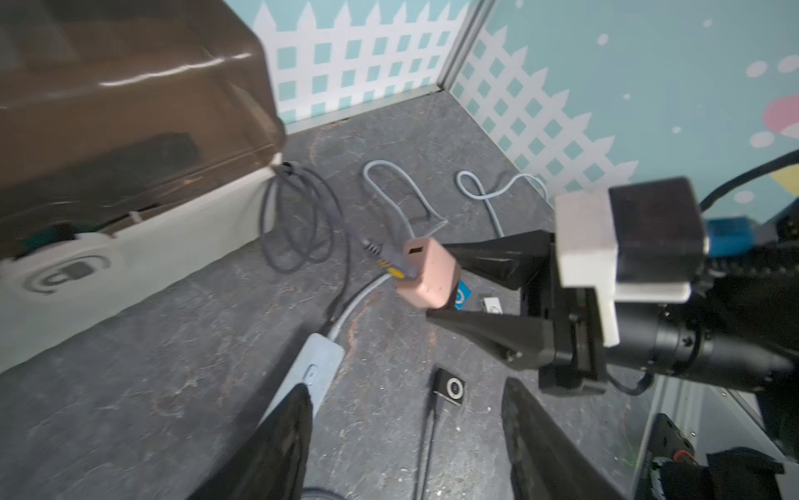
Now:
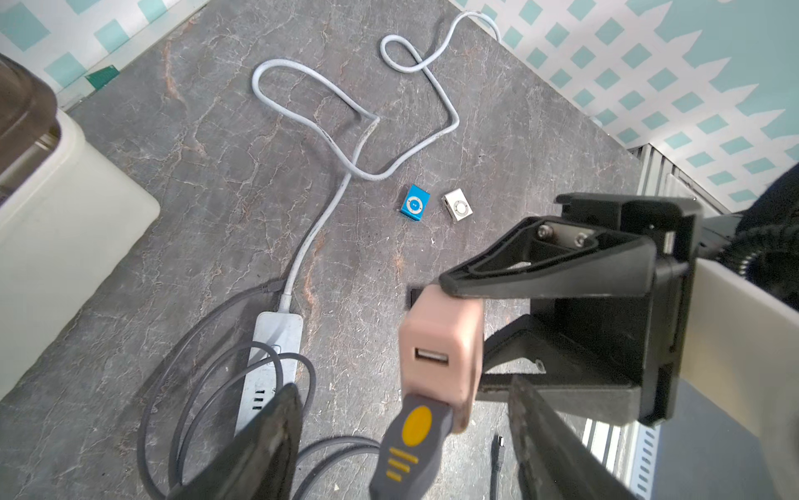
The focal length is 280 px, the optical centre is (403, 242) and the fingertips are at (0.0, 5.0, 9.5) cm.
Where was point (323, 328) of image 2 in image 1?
[353, 372]
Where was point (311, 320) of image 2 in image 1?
[345, 360]
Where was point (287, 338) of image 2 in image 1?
[326, 363]
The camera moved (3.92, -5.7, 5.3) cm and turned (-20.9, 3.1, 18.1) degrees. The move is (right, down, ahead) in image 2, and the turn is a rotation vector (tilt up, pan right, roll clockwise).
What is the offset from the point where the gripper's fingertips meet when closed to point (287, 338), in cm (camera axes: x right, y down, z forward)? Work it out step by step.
Same point in image 1: (326, 363)
Lens distortion: small
Without the rotation = (326, 363) rotated by (20.9, -3.1, -18.1) degrees = (341, 275)
Disparity in y = 275 - 338 = -63 px
Pixels from centre = 275 - 242 = 33 px
Depth = (focal length * move down - pixels from centre * move ahead) / disparity = (280 * (-5.7) - 33 * 5.3) / (-63) = (-1596 - 174.9) / (-63) = -1770.9 / (-63) = 28.1 cm
Right of the camera ≈ -11.7 cm
Down from the camera ≈ 9.0 cm
From the fingertips = (right, down, depth) - fingertips = (-11.7, 9.0, 28.1) - (0.0, 5.0, 9.5) = (-11.7, 4.0, 18.6) cm
Is that point where the fingertips would close? no
